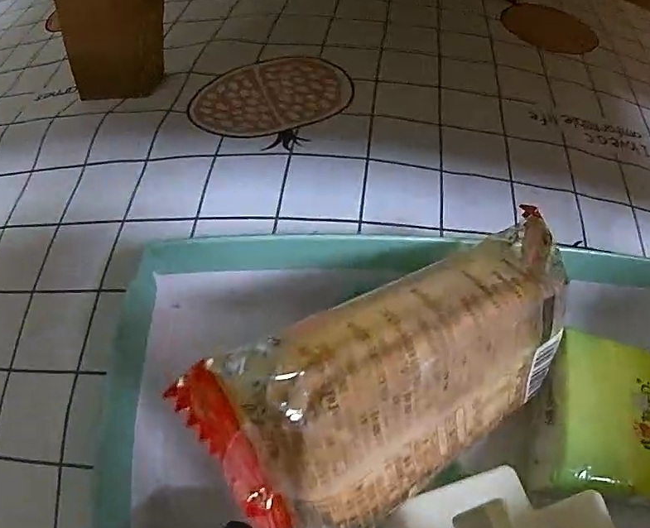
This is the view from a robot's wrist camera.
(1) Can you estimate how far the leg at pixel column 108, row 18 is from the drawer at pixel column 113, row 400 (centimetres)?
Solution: ~16.1 centimetres.
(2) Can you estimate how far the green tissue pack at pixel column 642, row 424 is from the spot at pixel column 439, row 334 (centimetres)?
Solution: ~7.4 centimetres.
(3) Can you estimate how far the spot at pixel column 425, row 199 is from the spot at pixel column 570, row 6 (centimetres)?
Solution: ~25.2 centimetres.
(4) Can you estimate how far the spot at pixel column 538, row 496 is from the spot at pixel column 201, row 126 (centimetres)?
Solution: ~19.0 centimetres.
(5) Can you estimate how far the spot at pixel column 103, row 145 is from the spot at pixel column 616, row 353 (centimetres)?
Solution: ~21.5 centimetres.
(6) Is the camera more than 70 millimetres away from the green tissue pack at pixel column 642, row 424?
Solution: Yes.
